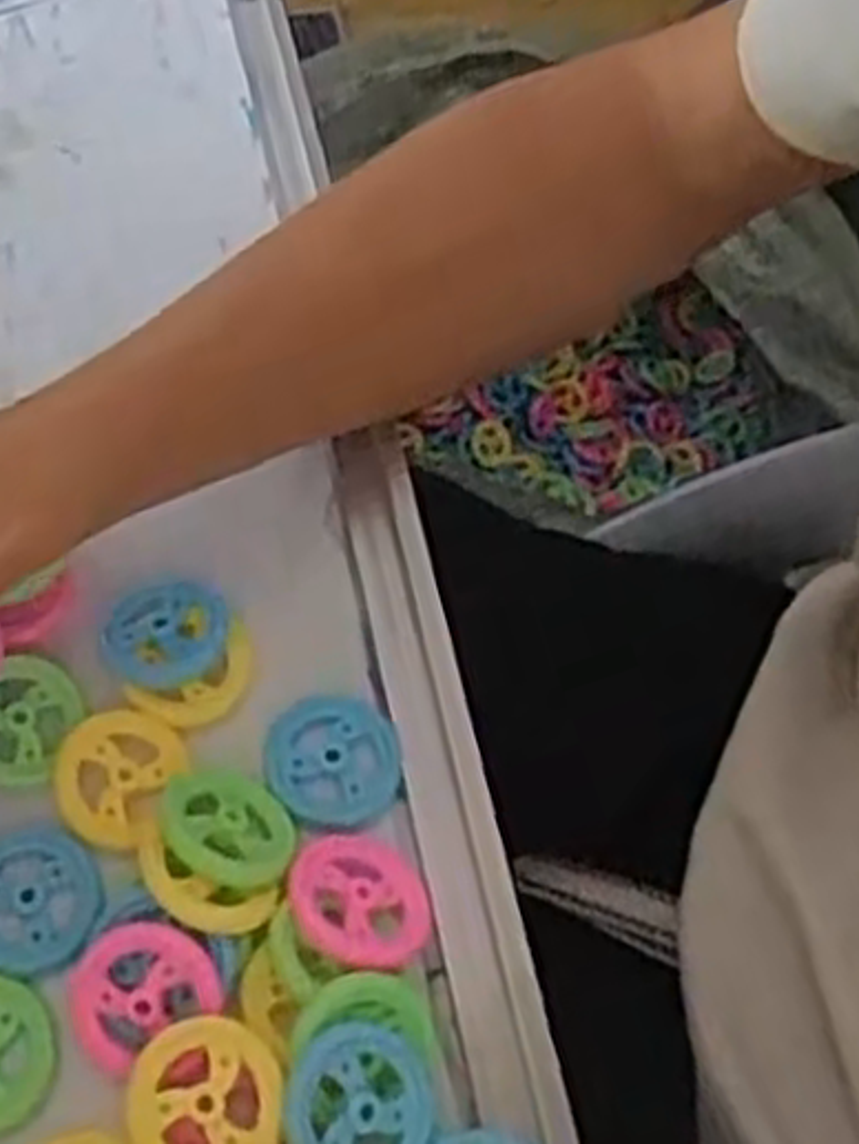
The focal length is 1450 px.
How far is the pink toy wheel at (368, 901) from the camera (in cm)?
29.8
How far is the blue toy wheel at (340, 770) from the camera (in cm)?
32.2
